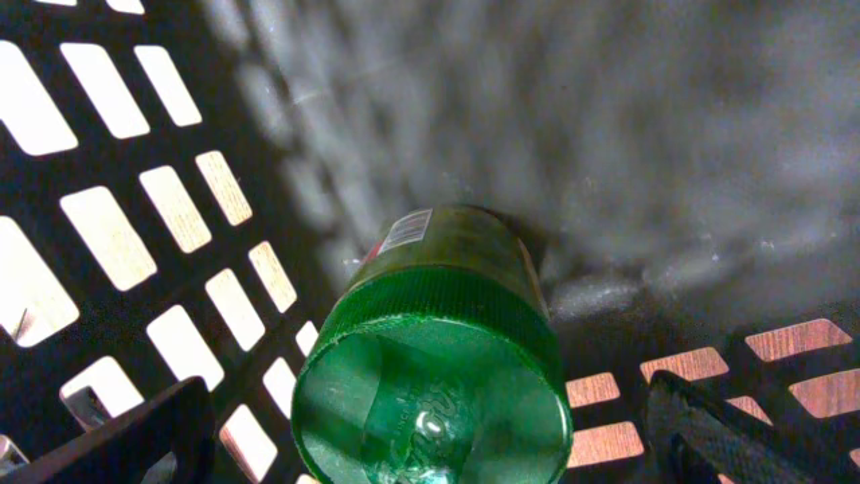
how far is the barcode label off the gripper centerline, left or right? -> 7 mm left.
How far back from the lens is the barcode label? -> 137 mm.
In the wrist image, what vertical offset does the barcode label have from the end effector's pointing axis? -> 15 mm up.
